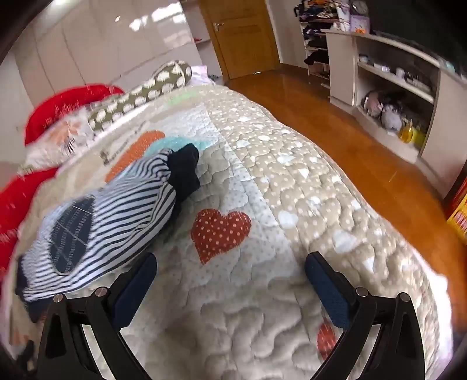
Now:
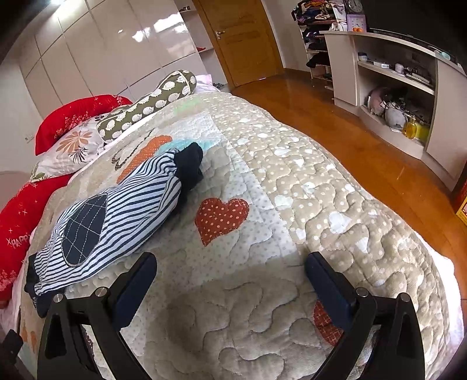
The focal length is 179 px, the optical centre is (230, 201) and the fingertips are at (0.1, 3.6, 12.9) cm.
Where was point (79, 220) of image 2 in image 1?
[66, 225]
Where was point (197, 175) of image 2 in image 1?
[193, 183]
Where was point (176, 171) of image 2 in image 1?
[170, 176]
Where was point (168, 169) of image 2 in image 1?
[161, 173]
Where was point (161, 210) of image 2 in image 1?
[154, 223]
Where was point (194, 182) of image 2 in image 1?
[190, 190]
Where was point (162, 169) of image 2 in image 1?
[154, 173]
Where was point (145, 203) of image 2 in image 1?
[136, 211]
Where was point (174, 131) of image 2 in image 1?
[167, 126]
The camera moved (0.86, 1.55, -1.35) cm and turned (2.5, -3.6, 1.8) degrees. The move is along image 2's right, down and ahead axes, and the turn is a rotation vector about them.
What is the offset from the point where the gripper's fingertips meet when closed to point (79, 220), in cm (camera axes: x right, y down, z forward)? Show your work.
Same point in image 1: (66, 225)
Lens distortion: too large to triangulate
Depth ≈ 16.0 cm
Right of the camera ≈ -18.5 cm
Down from the camera ≈ 2.3 cm
From the fingertips = (right, down, depth) − fingertips = (-18.5, 2.3, 16.0) − (0.1, 3.6, 12.9) = (-18.6, -1.3, 3.1) cm
Between the fingers? no
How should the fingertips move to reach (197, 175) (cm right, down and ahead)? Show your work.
Same point in image 1: (193, 183)
Lens distortion: small
With the camera's turn undone = (193, 183) rotated by (-2.5, 3.6, -1.8) degrees = (204, 192)
Shift in y = 192 − 175 = 17 px
Pixels from centre = 192 − 201 = -9 px
Depth = (focal length × move down − pixels from centre × move ahead) / shift = (179 × 1.55 − (-9) × (-1.35)) / 17 = (277.45 − 12.15) / 17 = 265.3 / 17 = 15.6 cm
Right of the camera = (x − centre x) × depth / focal length = (197 − 230) × 15.6 / 179 = -2.9 cm
Down from the camera = (y − centre y) × depth / focal length = (175 − 201) × 15.6 / 179 = -2.3 cm
From the fingertips = (right, down, depth) − fingertips = (-2.9, -2.3, 15.6) − (0.1, 3.6, 12.9) = (-3.0, -5.9, 2.7) cm
Between the fingers? no
